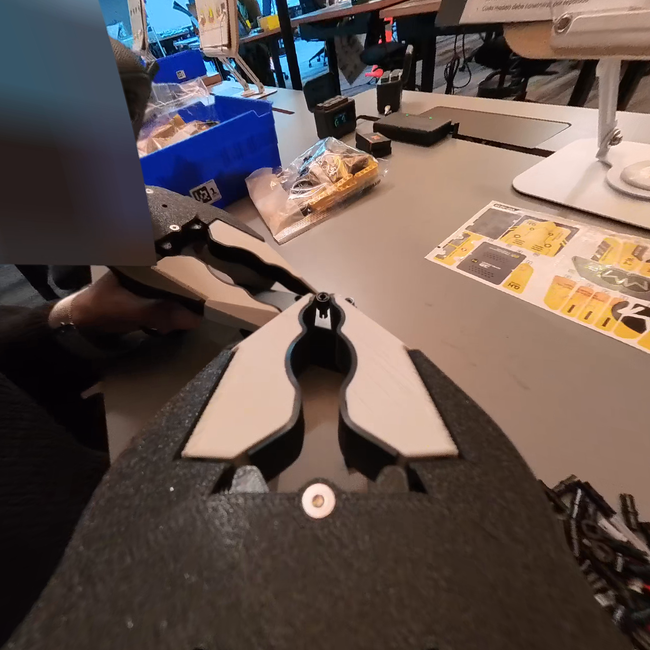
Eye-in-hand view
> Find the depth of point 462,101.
Around 55.8 cm
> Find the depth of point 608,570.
Around 12.5 cm
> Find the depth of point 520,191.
Around 32.4 cm
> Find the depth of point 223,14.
Around 88.7 cm
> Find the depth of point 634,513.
Around 13.5 cm
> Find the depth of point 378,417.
Around 7.3 cm
